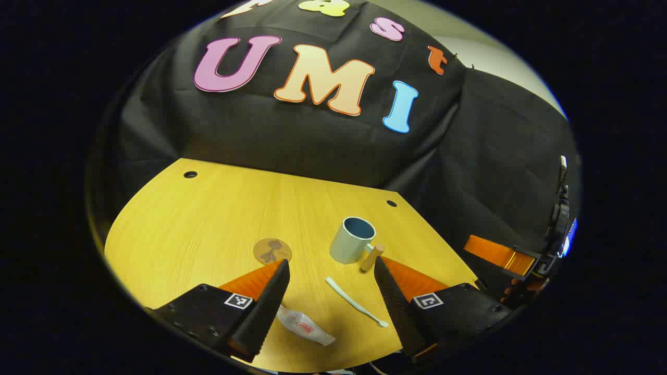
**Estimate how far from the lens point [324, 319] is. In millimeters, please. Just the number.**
215

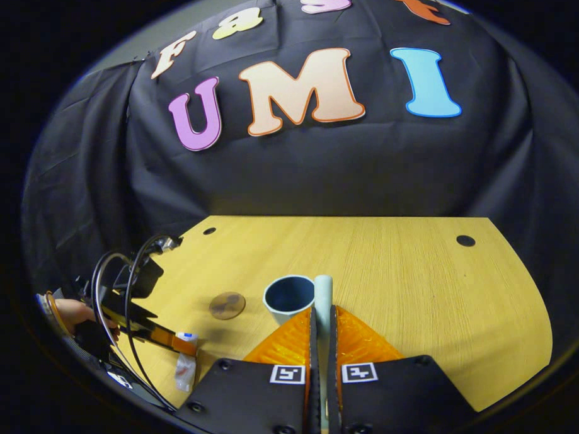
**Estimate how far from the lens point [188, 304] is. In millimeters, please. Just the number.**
383

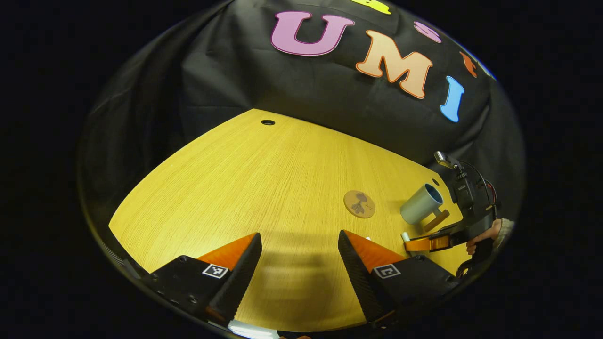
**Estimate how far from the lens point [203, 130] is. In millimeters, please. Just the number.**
608

